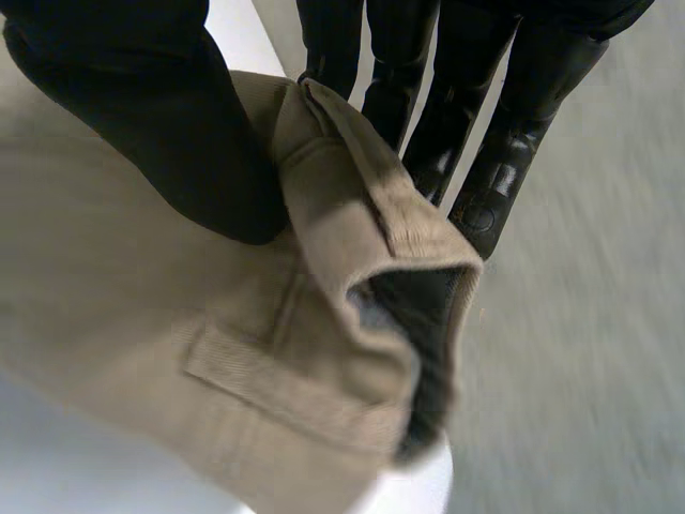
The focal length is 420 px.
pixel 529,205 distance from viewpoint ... 0.572 m.
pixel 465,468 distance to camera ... 0.659 m.
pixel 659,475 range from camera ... 0.556 m.
